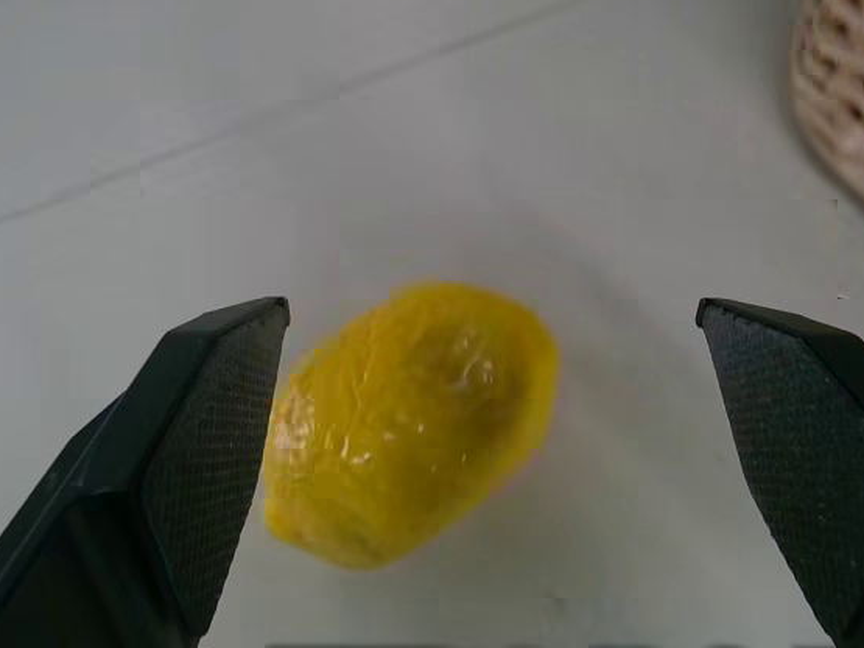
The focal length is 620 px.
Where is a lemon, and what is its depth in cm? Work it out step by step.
Location: (410, 421)
Edge pixels: (267, 524), (539, 319)
Span in pixels = sqrt((539 - 267)**2 + (524 - 319)**2) = 341 px
Real span ~ 7.5 cm
Depth = focal length * real span / span in pixels = 620 * 7.5 / 341 = 13.6 cm
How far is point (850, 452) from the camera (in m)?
0.066
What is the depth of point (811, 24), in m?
0.193
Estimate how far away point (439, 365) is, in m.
0.132
